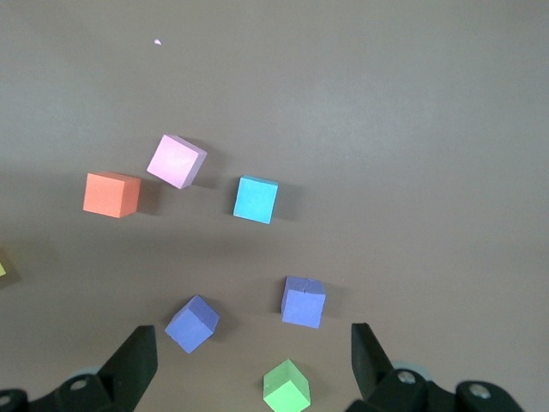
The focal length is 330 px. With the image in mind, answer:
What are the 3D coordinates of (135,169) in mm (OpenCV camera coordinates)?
(-242, -65, 569)

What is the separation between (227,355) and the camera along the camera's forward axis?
627 millimetres

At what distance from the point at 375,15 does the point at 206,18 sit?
10.51 inches

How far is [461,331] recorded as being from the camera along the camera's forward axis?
1.986 feet

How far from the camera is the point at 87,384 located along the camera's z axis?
4.02 inches

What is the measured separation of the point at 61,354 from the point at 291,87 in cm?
65.4

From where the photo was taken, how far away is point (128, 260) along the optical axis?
0.60 meters

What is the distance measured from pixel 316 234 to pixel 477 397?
1.607 feet

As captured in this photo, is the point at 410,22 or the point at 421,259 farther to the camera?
the point at 421,259

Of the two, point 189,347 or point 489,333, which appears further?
point 489,333

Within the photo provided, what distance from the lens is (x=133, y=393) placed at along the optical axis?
0.12 meters

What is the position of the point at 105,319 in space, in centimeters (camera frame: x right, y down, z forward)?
(-32.1, 21.0, 61.7)

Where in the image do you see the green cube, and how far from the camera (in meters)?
(286, 386), 0.570 meters

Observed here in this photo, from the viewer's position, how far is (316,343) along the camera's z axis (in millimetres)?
618

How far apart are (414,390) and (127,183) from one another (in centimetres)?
51.1

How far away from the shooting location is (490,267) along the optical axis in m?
0.58

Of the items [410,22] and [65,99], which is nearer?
[410,22]

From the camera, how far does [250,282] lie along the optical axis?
60.0 centimetres
